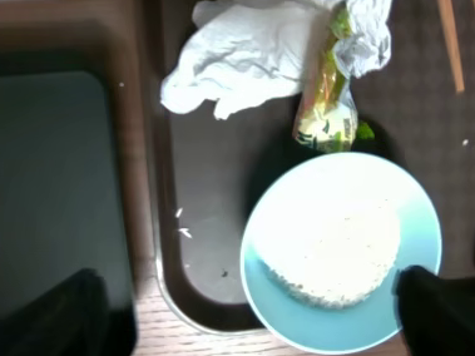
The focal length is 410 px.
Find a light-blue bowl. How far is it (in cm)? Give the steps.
Location: (349, 176)
Edges: (280, 337), (395, 166)
Size in the image = √((395 − 280)² + (337 − 166)²) = 206 px
Actual size ≈ 12.0 cm
Depth = focal length × actual size ÷ size in the image = 410 × 12.0 ÷ 206 = 23.9 cm
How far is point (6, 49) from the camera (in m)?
0.244
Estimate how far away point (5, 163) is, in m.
0.249
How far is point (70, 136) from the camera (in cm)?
25.2
